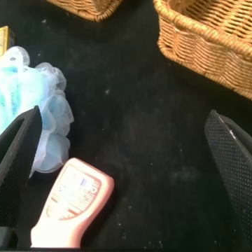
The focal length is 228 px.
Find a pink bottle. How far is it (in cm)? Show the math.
Pixel: (73, 203)
Edges: (47, 199), (92, 222)
Apparent span = sqrt((92 - 47)^2 + (222 - 199)^2) = 51 px
Real span: about 5.1 cm
Distance from the camera = focal length * real span / apparent span = 228 * 5.1 / 51 = 22.8 cm
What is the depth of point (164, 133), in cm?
23.6
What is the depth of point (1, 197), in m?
0.080
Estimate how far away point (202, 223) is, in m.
0.202
